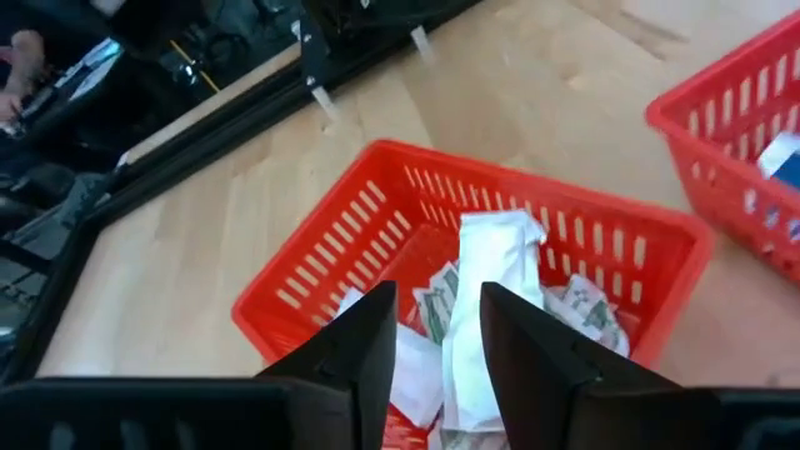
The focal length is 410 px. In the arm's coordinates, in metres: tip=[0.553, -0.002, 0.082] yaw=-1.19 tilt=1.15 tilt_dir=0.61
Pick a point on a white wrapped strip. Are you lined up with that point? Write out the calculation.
White wrapped strip: at (470, 344)
Spot straight below the gripper: (520, 398)
Offset right in the image ~ -0.010 m
Offset up in the image ~ 0.015 m
Image right, in the arm's axes = (cos(yaw), sin(yaw)) = (cos(-1.19), sin(-1.19)) = (0.372, -0.928)
Image up, in the arm's axes = (-sin(yaw), cos(yaw)) = (0.928, 0.372)
Move = offset right * image right + offset up * image up = -0.010 * (0.372, -0.928) + 0.015 * (0.928, 0.372) = (0.010, 0.015) m
Goal = tip + move = (0.553, -0.002) + (0.010, 0.015) = (0.563, 0.013) m
Distance to move = sqrt(0.010**2 + 0.015**2) = 0.018 m
Lined up (within 0.02 m)? 0.018 < 0.02, so yes
